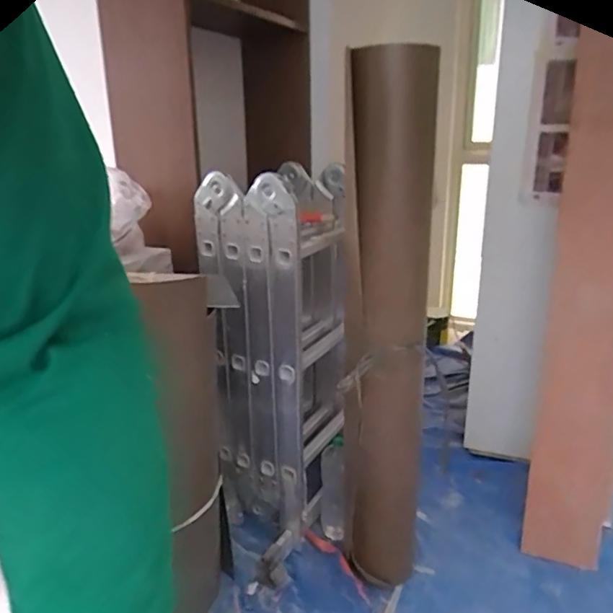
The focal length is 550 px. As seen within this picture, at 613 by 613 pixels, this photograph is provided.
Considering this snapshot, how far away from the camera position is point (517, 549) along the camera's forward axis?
1.476 m

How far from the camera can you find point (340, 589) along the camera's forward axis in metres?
1.334

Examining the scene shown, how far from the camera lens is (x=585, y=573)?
1408 millimetres

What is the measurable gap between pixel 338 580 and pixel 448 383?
111.0cm

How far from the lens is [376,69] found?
3.279 feet

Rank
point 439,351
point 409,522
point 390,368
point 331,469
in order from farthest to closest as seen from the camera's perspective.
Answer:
1. point 439,351
2. point 331,469
3. point 409,522
4. point 390,368

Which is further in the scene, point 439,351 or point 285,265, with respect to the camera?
point 439,351

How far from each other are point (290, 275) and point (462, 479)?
39.14 inches

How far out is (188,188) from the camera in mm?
1257

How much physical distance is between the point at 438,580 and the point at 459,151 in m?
1.559

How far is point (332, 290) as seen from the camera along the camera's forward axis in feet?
5.033

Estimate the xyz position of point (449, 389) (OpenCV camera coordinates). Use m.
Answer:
(0.589, 0.343, 2.247)

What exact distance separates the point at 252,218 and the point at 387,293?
334 mm

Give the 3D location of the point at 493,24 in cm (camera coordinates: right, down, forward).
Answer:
(73.1, -110.3, 213.2)

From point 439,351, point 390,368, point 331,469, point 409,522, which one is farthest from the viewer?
point 439,351

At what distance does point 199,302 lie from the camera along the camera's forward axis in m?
1.003

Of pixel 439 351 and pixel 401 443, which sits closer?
pixel 401 443

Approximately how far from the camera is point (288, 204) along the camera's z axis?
44.27 inches

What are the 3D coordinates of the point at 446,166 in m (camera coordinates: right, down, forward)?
(0.573, -0.573, 2.230)

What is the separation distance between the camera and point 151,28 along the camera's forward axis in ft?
3.939

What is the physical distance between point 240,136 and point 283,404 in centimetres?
101.1

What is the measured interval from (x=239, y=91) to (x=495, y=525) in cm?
157.0
